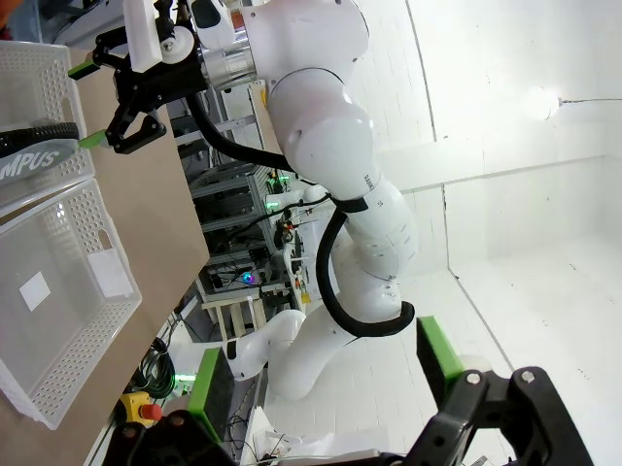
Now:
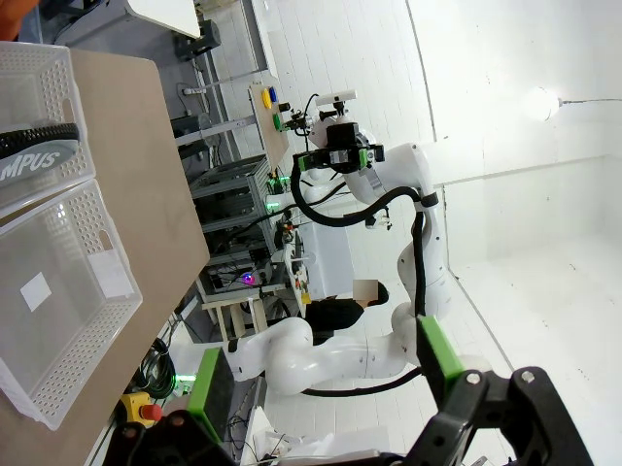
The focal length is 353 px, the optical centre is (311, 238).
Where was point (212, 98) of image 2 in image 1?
[212, 98]
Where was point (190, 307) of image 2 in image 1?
[190, 306]
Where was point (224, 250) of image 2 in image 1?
[224, 250]
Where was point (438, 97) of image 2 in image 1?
[438, 97]
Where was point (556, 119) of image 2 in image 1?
[556, 119]
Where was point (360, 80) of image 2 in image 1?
[359, 79]
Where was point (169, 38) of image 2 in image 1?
hidden
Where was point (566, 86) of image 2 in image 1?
[566, 86]
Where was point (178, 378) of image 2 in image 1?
[177, 377]
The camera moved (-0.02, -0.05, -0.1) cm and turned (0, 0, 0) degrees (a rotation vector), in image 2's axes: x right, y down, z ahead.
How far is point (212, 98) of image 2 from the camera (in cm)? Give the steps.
Same point in image 1: (212, 98)
Lens distortion: too large to triangulate
Depth ~ 384.4 cm
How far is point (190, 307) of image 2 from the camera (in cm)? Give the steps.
Same point in image 1: (190, 306)
Lens distortion: too large to triangulate
Depth ~ 247.9 cm
